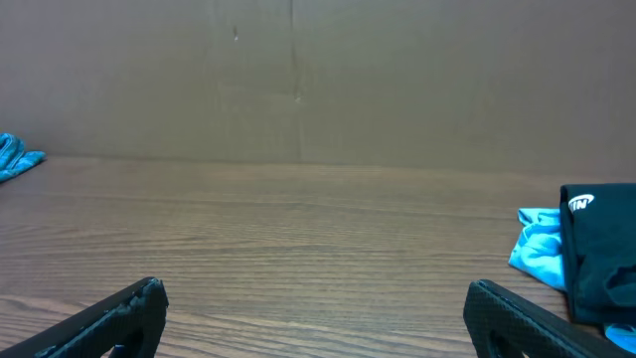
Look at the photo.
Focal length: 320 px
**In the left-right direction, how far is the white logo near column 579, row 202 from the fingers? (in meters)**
Right by 0.290 metres

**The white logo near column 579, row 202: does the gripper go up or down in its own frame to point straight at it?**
Down

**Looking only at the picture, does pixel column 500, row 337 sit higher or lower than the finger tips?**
Lower

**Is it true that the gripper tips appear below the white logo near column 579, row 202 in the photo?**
Yes

